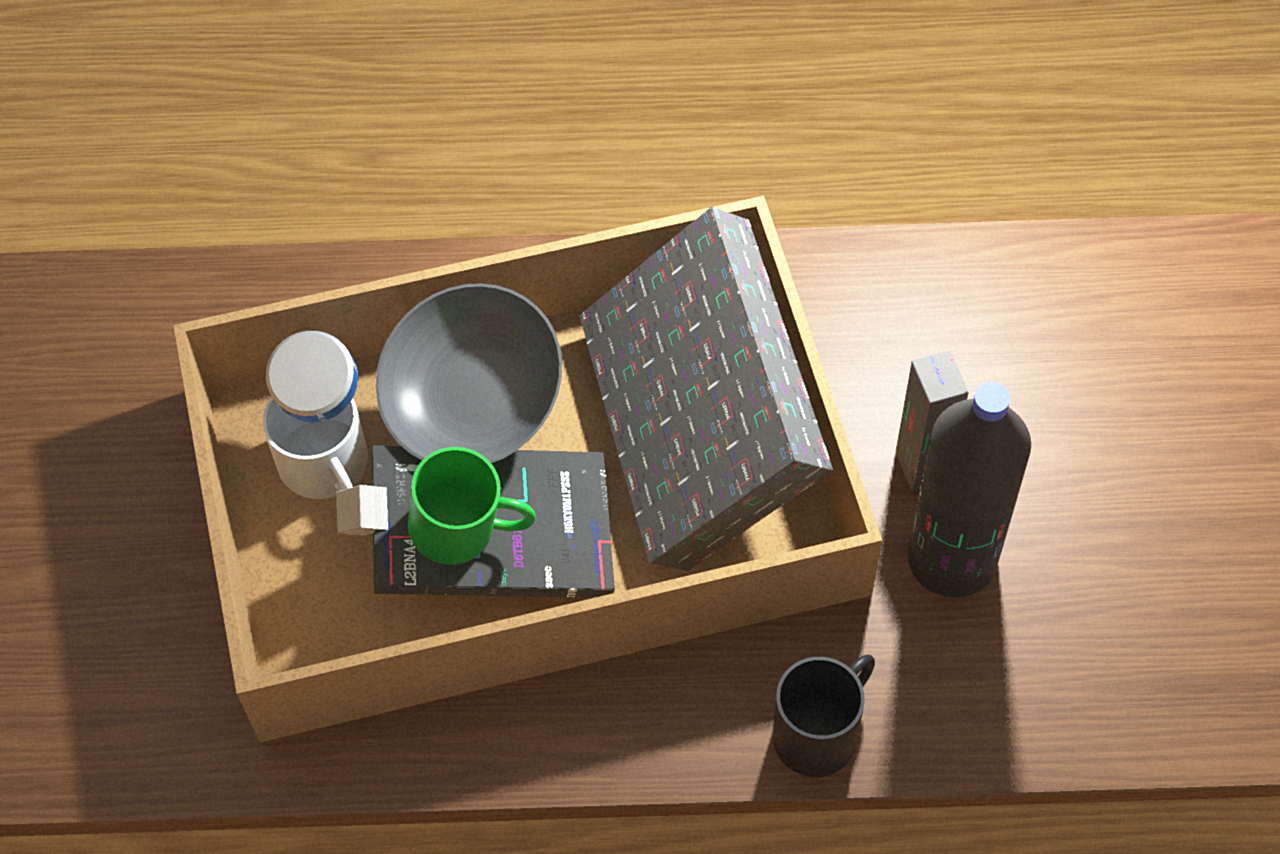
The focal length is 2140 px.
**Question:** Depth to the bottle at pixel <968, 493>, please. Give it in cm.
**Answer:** About 189 cm.

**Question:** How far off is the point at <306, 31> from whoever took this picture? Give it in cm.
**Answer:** About 338 cm.

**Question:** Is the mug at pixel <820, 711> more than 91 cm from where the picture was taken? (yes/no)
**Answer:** Yes.

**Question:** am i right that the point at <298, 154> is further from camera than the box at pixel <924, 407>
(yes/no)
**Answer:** Yes.

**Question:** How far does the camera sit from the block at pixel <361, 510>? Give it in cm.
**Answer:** About 200 cm.

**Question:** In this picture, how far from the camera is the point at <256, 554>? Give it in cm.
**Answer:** About 211 cm.

